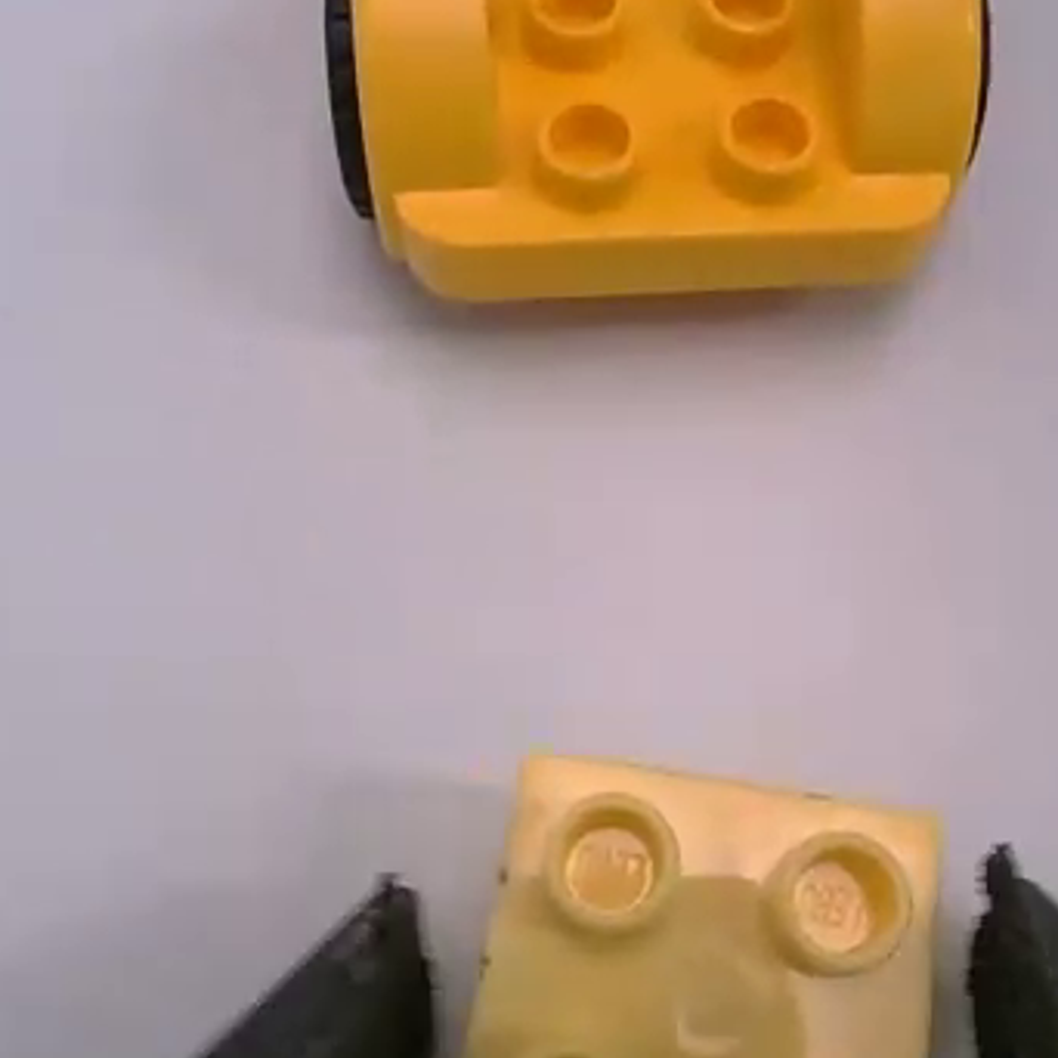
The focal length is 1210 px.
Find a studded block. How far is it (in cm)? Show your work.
Pixel: (716, 1034)
Edges: (475, 1001), (929, 1026)
Apparent span = √((929 - 475)² + (1026 - 1001)²) = 455 px
Physical span ≈ 3.1 cm
Depth = focal length · physical span / apparent span = 1210 · 3.1 / 455 = 8.2 cm
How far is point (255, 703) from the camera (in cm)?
10.8
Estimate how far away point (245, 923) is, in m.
0.10
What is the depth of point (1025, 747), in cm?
11.2
